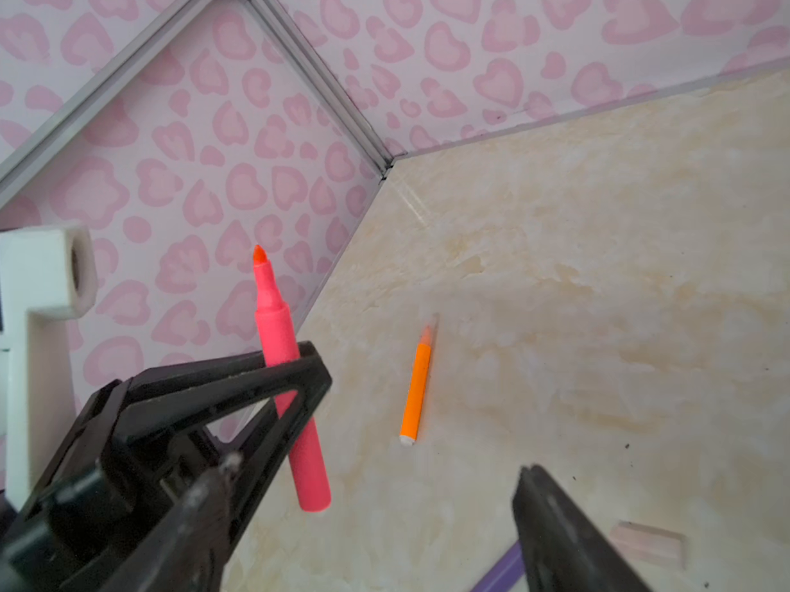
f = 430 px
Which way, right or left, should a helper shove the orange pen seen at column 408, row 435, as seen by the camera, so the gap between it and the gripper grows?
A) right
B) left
A)
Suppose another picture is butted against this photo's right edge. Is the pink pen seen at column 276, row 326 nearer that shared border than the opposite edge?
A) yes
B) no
B)
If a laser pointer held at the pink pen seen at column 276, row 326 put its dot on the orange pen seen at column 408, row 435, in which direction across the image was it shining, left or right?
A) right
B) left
A)
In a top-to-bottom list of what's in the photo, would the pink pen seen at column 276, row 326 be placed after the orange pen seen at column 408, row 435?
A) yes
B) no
B)
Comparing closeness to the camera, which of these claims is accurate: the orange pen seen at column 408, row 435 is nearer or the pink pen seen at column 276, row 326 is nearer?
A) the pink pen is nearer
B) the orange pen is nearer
A)
